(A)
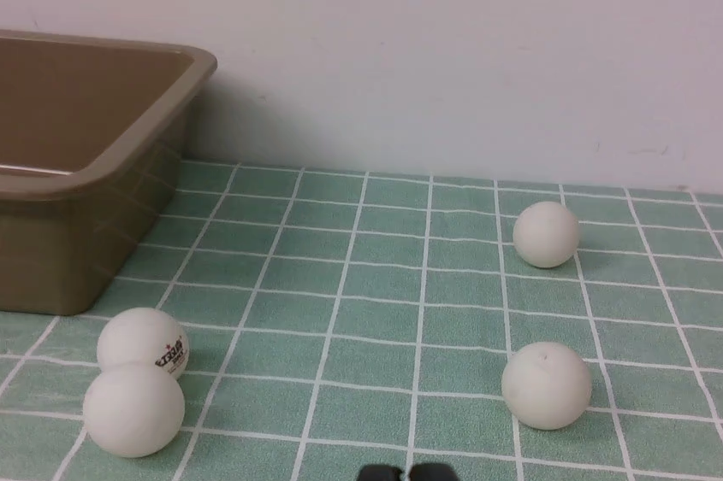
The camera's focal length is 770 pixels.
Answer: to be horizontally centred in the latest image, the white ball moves left.
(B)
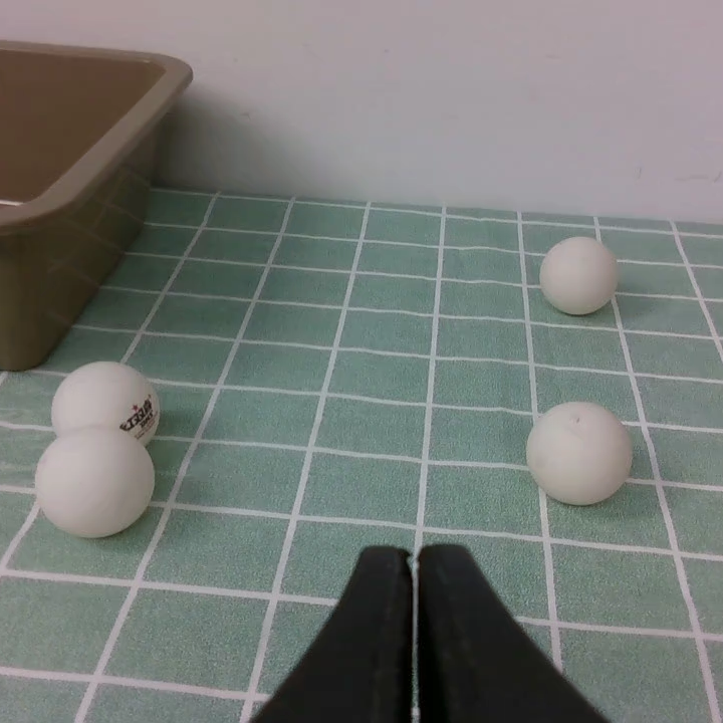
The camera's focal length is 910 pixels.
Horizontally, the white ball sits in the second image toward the right.
